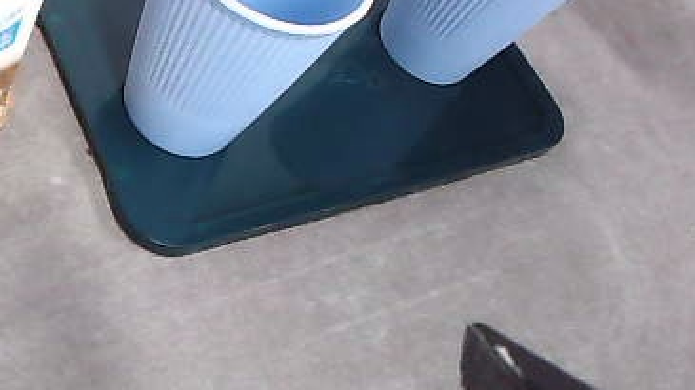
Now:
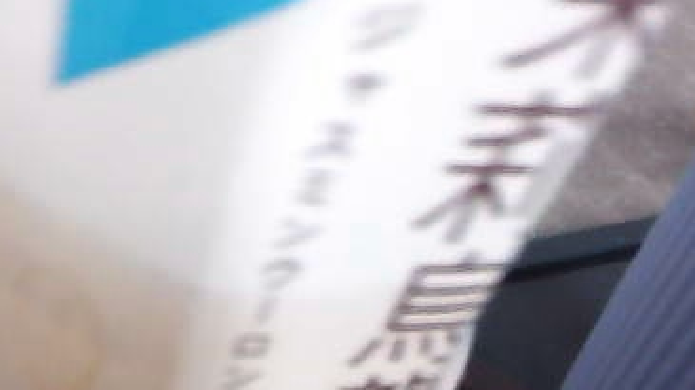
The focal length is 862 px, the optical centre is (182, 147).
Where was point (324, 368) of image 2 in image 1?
out of view
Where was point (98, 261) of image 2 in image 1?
out of view
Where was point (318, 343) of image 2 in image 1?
out of view
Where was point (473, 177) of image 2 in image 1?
out of view
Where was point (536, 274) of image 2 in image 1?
out of view
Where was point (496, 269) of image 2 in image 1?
out of view
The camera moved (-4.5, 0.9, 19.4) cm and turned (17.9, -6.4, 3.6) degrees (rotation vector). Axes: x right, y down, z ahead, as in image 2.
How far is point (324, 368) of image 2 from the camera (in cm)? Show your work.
In image 1: out of view, so can't triangulate
Depth by eye ≈ 7.8 cm
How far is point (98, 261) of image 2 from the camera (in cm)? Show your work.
In image 1: out of view, so can't triangulate
Depth by eye ≈ 7.4 cm
